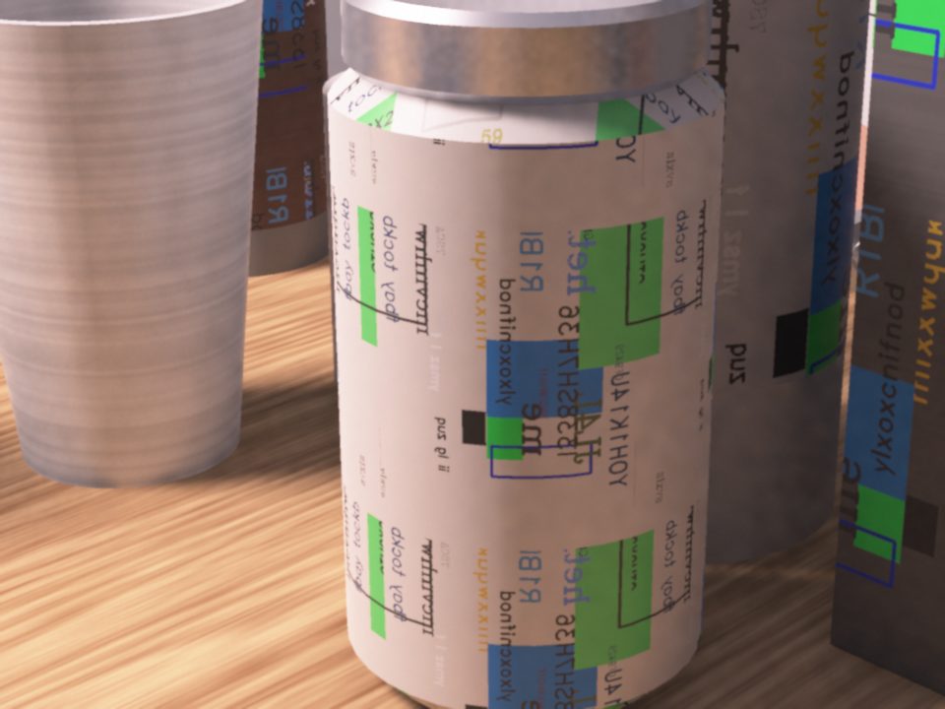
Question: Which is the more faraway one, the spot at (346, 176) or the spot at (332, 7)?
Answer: The spot at (332, 7).

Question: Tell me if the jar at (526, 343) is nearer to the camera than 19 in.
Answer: Yes.

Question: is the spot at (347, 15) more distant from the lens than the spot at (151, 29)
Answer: No.

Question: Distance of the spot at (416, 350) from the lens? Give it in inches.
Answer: 12.5 in.

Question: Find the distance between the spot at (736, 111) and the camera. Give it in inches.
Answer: 14.4 in.

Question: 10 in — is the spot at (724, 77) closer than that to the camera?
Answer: No.

